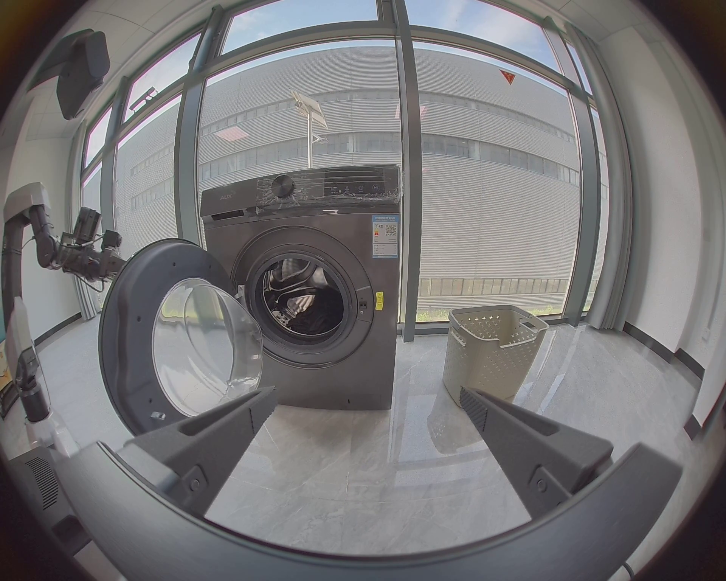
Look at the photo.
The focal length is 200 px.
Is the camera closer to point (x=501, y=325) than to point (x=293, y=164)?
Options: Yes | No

Yes

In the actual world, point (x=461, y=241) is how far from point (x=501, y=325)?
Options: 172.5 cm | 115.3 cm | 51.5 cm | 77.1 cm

51.5 cm

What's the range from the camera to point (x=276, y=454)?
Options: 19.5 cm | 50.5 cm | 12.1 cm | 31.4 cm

50.5 cm

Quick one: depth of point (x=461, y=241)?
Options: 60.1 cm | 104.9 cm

104.9 cm

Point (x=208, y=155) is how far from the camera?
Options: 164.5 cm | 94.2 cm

94.2 cm

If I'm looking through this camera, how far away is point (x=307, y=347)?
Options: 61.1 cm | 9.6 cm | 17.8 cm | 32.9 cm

61.1 cm

